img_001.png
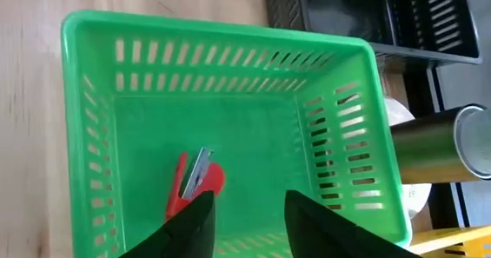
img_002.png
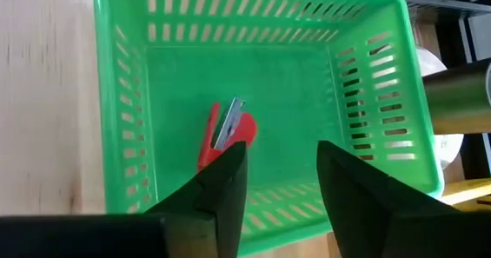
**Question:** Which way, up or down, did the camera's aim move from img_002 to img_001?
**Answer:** Up.

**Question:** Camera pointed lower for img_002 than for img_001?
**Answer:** Yes.

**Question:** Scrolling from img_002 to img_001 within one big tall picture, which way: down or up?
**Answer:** Up.

